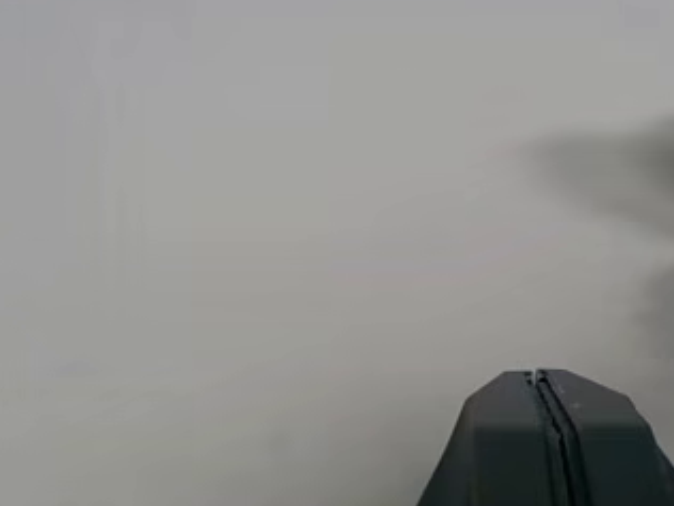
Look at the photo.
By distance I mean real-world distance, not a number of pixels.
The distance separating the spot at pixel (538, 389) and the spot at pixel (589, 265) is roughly 169 mm.
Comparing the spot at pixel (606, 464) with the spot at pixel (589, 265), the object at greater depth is the spot at pixel (589, 265).
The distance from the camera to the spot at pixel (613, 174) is 297 mm.
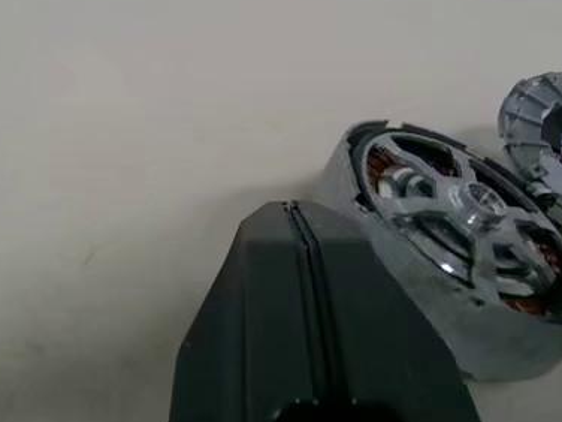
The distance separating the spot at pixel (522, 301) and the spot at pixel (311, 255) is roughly 103 mm.
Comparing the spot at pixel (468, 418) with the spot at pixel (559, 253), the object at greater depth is the spot at pixel (559, 253).
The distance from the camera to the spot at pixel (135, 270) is 172 mm.
